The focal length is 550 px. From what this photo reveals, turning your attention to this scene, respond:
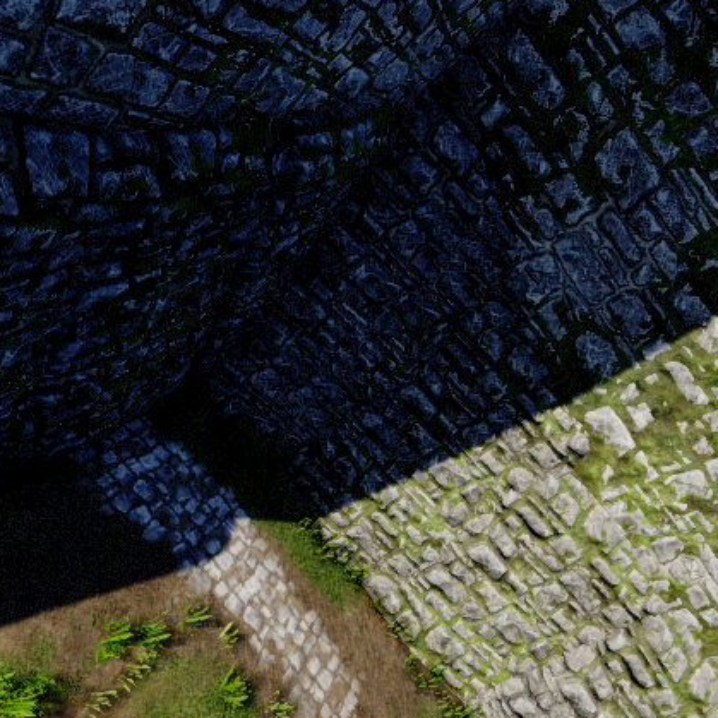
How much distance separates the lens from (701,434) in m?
9.86

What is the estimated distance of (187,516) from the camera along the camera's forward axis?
9.13 metres

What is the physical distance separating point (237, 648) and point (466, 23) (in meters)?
9.93

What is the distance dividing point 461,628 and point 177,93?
36.0 feet

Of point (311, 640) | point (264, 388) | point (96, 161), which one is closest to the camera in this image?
point (96, 161)

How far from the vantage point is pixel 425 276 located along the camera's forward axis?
10.4 metres

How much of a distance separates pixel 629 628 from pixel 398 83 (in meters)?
11.2

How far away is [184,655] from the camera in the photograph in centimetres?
757

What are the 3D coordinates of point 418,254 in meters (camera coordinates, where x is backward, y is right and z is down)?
(-10.28, 1.12, -1.86)

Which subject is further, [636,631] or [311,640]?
[636,631]

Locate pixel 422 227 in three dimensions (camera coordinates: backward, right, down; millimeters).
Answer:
(-10159, 1162, -2323)

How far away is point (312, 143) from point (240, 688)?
25.7ft

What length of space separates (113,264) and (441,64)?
6.15m

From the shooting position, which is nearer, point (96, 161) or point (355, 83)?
point (96, 161)

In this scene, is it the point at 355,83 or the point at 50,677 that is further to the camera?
the point at 355,83

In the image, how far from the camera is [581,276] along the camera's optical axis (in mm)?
9880

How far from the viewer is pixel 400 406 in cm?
1084

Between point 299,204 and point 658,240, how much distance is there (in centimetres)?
609

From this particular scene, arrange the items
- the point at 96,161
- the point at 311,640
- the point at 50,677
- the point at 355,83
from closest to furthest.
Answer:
1. the point at 96,161
2. the point at 50,677
3. the point at 355,83
4. the point at 311,640

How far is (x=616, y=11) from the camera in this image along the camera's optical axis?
887 centimetres

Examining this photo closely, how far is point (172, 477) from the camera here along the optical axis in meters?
9.40

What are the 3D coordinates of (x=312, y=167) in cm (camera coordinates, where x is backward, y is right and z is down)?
(-749, -59, -246)

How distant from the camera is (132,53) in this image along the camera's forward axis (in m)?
4.35
